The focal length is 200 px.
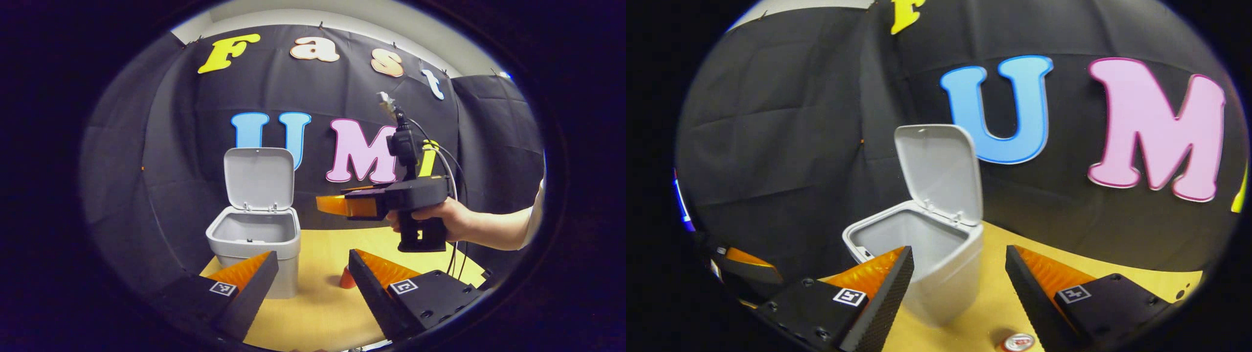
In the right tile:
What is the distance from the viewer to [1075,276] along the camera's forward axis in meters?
0.074

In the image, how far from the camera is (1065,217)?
16.88 inches

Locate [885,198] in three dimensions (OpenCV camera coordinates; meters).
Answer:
(-0.246, 0.119, 0.860)

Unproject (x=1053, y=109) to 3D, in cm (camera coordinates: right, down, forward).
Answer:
(25.2, -16.7, 35.0)

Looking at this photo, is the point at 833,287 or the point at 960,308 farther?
the point at 960,308

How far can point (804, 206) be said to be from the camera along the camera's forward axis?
752mm

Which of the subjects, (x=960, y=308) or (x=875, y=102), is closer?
(x=960, y=308)

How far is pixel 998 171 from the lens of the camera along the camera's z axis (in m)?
0.542

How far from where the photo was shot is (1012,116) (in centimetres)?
43.0

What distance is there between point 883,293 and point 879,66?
872mm

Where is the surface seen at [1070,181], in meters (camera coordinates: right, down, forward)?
(0.311, 0.017, 0.381)

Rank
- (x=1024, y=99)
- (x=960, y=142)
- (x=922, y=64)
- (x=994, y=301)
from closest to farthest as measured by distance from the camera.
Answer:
1. (x=960, y=142)
2. (x=1024, y=99)
3. (x=994, y=301)
4. (x=922, y=64)

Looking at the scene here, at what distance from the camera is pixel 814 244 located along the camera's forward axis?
825 millimetres

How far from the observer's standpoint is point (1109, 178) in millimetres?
297

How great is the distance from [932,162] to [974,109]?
252 mm

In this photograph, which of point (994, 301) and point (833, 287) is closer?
point (833, 287)

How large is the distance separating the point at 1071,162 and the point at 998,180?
236 mm

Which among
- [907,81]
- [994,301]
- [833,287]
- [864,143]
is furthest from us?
[864,143]

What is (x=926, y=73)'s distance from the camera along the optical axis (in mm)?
564

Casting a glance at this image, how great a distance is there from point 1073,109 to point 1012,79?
6.48 inches

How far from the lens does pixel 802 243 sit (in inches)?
31.23

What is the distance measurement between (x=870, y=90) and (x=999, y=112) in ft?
1.813

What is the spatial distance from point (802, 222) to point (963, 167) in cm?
92.5
